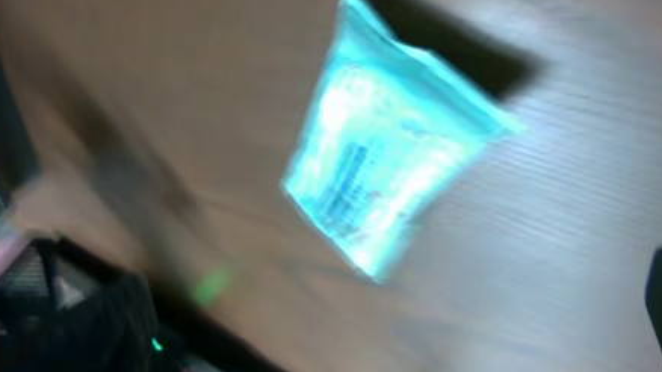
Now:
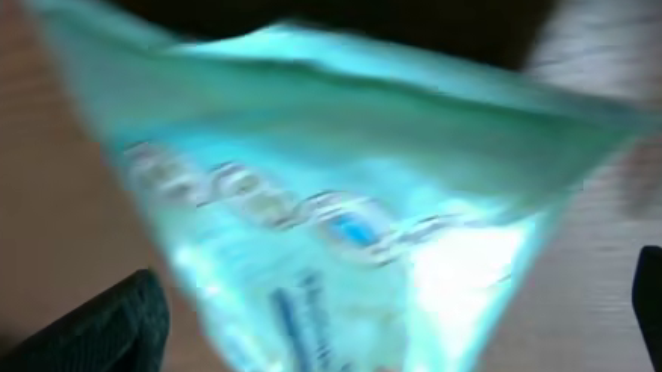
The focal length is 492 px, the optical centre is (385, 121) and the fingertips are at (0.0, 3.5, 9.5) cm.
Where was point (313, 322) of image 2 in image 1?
[355, 162]
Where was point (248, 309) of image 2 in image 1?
[332, 151]
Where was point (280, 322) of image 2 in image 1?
[340, 161]
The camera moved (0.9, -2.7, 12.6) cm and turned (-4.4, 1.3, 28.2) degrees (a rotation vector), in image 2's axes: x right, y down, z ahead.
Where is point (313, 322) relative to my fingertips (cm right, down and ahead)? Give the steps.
Same point in image 1: (355, 162)
Lens distortion: small
Corrected for the turn = (355, 162) rotated by (4.4, -1.3, -28.2) degrees = (358, 138)
Disparity in y = 138 − 322 = -184 px
Pixels from centre = 138 − 121 = 17 px
Depth = (focal length × move down − pixels from centre × move ahead) / disparity = (492 × (-2.7) − 17 × 12.6) / (-184) = (-1328.4 − 214.2) / (-184) = -1542.6 / (-184) = 8.4 cm
Right of the camera = (x − centre x) × depth / focal length = (313 − 385) × 8.4 / 492 = -1.2 cm
Down from the camera = (y − centre y) × depth / focal length = (322 − 121) × 8.4 / 492 = 3.4 cm
From the fingertips = (right, down, depth) − fingertips = (-1.2, 3.4, 8.4) − (0.0, 3.5, 9.5) = (-1.2, -0.1, -1.1) cm
Between the fingers? yes
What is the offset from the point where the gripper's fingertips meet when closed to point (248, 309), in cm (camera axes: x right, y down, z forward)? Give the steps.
Same point in image 1: (332, 151)
Lens distortion: small
Corrected for the turn = (332, 151) rotated by (4.4, -1.3, -28.2) degrees = (333, 139)
Disparity in y = 139 − 309 = -170 px
Pixels from centre = 139 − 121 = 18 px
Depth = (focal length × move down − pixels from centre × move ahead) / disparity = (492 × (-2.7) − 18 × 12.6) / (-170) = (-1328.4 − 226.8) / (-170) = -1555.2 / (-170) = 9.1 cm
Right of the camera = (x − centre x) × depth / focal length = (248 − 385) × 9.1 / 492 = -2.5 cm
Down from the camera = (y − centre y) × depth / focal length = (309 − 121) × 9.1 / 492 = 3.5 cm
From the fingertips = (right, down, depth) − fingertips = (-2.5, 3.5, 9.1) − (0.0, 3.5, 9.5) = (-2.5, 0.0, -0.4) cm
Between the fingers? maybe
